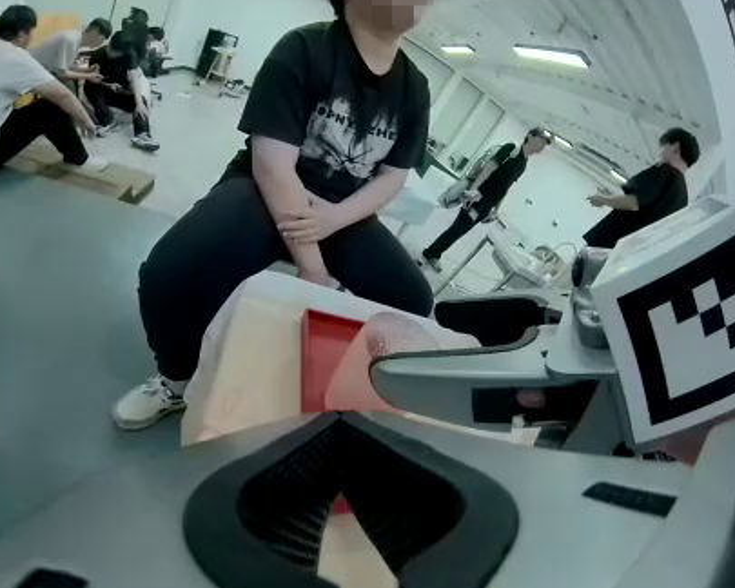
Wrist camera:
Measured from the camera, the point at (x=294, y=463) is 7.5 cm away.
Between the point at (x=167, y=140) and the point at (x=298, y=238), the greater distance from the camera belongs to the point at (x=167, y=140).
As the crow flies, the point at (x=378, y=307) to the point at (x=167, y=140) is 276.2 cm.
